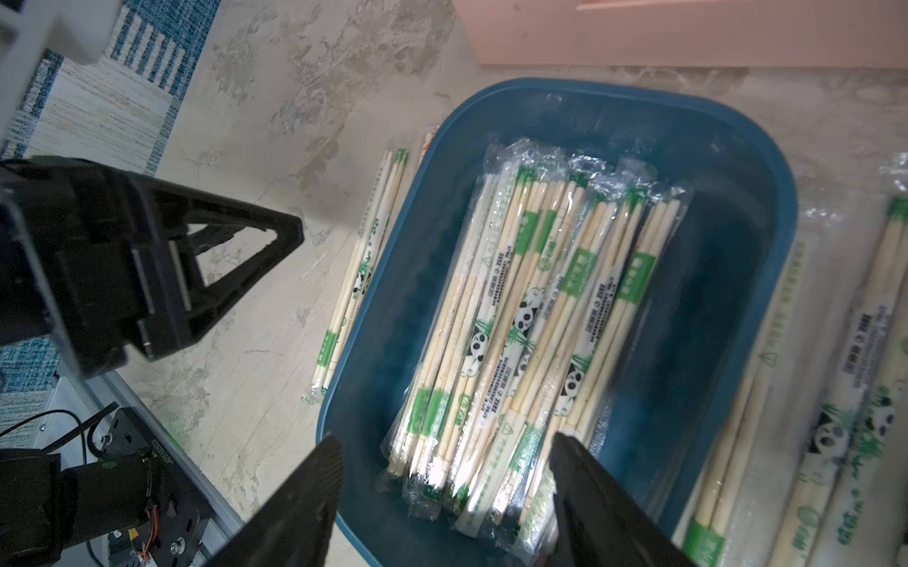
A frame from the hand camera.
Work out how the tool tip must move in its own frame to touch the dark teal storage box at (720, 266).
Right: 13.3 centimeters; up: 2.4 centimeters; forward: 8.2 centimeters.
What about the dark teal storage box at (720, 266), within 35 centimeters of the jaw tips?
Yes.
